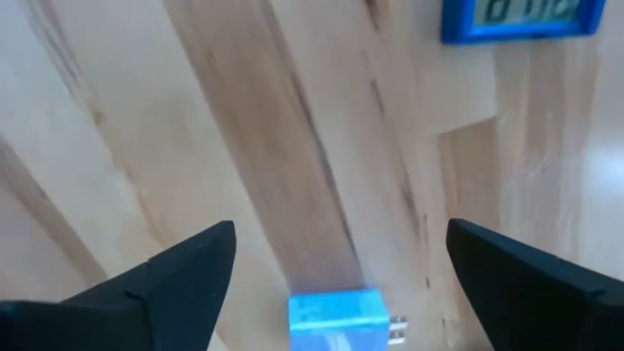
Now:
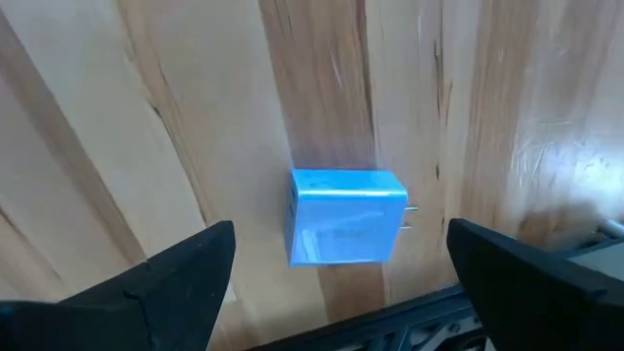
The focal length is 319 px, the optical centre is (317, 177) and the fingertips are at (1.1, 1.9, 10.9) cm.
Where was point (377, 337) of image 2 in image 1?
out of view
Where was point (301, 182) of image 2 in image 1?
[293, 315]
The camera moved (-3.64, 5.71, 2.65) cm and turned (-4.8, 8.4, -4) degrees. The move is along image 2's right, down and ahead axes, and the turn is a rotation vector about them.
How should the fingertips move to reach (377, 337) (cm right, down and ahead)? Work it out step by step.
In image 1: out of view, so can't triangulate
Estimated depth ≈ 22.8 cm
Right of the camera = (x - centre x) * depth / focal length = (377 - 317) * 22.8 / 319 = 4.3 cm
Down from the camera = (y - centre y) * depth / focal length = (337 - 177) * 22.8 / 319 = 11.4 cm
Offset = (right, down, depth) - fingertips = (4.3, 11.4, 22.8) - (1.1, 1.9, 10.9) = (3.2, 9.5, 11.9) cm
Between the fingers? no
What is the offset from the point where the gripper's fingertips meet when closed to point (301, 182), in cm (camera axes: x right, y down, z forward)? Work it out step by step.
In image 1: (293, 315)
Lens distortion: small
Without the rotation = (293, 315) rotated by (4.8, -8.4, 4) degrees = (238, 284)
Disparity in y = 284 - 182 = 102 px
Pixels from centre = 284 - 177 = 107 px
Depth = (focal length * move down - pixels from centre * move ahead) / disparity = (319 * 5.71 - 107 * 2.65) / 102 = (1821.49 - 283.55) / 102 = 1537.94 / 102 = 15.1 cm
Right of the camera = (x - centre x) * depth / focal length = (301 - 317) * 15.1 / 319 = -0.8 cm
Down from the camera = (y - centre y) * depth / focal length = (182 - 177) * 15.1 / 319 = 0.2 cm
Offset = (right, down, depth) - fingertips = (-0.8, 0.2, 15.1) - (1.1, 1.9, 10.9) = (-1.9, -1.7, 4.2) cm
Between the fingers? no
